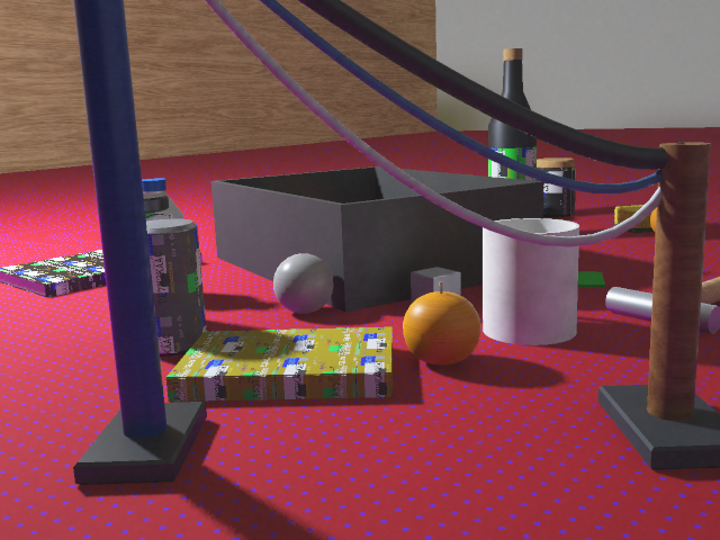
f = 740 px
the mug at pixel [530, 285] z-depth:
0.677 m
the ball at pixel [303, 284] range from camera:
0.789 m
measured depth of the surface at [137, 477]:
0.457 m
